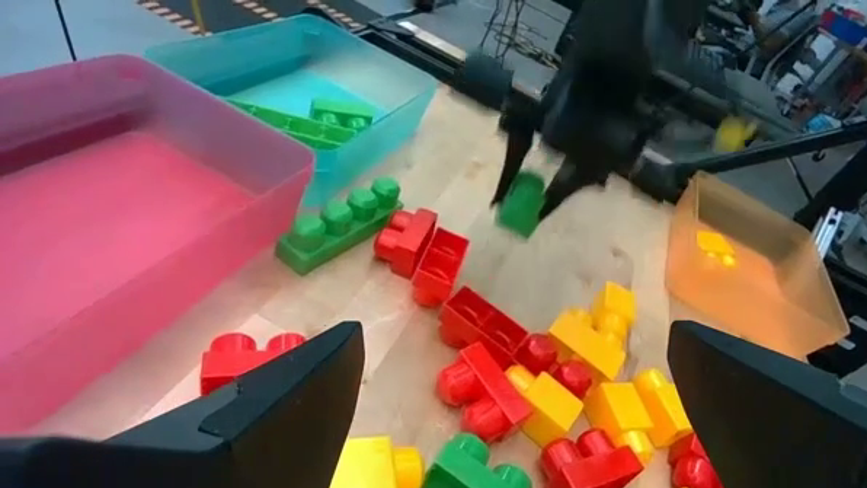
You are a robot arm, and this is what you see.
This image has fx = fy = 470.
<question>If this shot were printed on clear film and looked at from the back, would the red block located at [473, 385] appear on the right or left of the yellow block located at [658, 392]?</question>
<answer>right</answer>
<question>To swap the places of the red block located at [473, 385] and the small green block located at [325, 233], which way in the image must the small green block located at [325, 233] move, left or right?</question>
<answer>right</answer>
<question>If you crop this photo from the bottom edge upward, is the small green block located at [325, 233] the last of the two to be cut away, compared with the yellow block located at [658, 392]?</question>
<answer>yes</answer>
<question>Shifting the small green block located at [325, 233] which way, left or right in the camera view, would widen the horizontal gap between it and the yellow block located at [658, 392]?</question>
<answer>left</answer>
